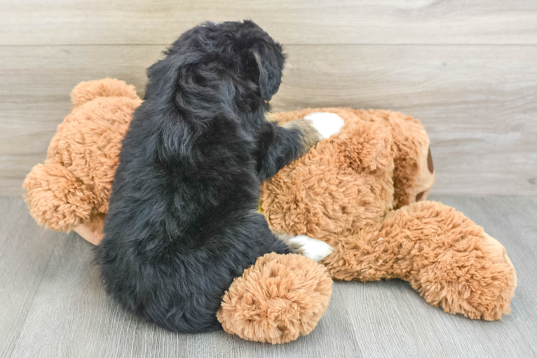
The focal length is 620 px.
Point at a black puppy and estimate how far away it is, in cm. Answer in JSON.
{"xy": [200, 176], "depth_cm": 58.4}
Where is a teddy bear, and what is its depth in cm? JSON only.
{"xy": [300, 201], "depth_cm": 65.6}
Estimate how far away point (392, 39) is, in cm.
75.9
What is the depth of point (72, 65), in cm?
78.3
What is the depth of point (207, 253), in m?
0.577
